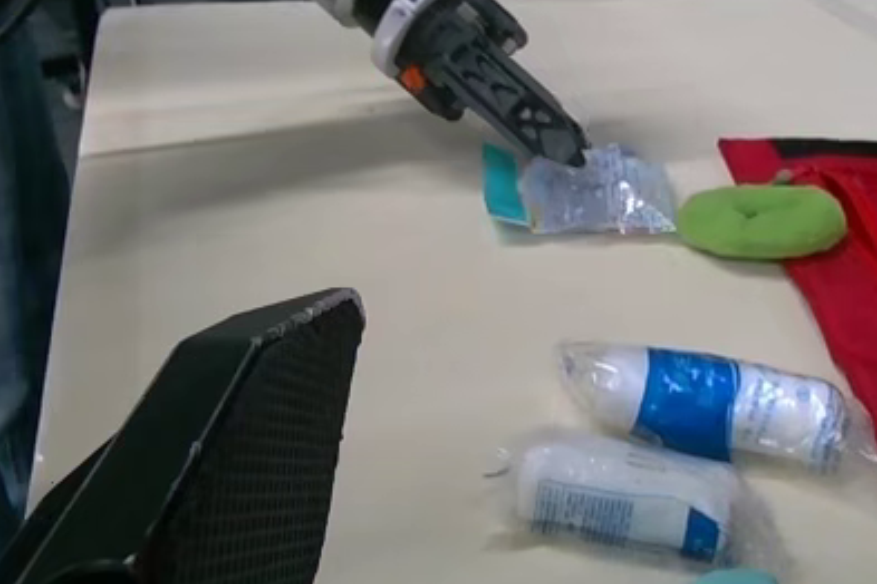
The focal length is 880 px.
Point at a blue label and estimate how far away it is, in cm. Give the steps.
Position in the image: (690, 393)
Endpoints: (680, 449), (697, 354)
Apparent size = sqrt((697 - 680)^2 + (449 - 354)^2) = 97 px
Actual size: about 3.2 cm
Depth = focal length * actual size / apparent size = 880 * 3.2 / 97 = 29.0 cm
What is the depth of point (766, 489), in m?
0.291
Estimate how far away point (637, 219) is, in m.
0.418
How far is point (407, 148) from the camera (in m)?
0.475
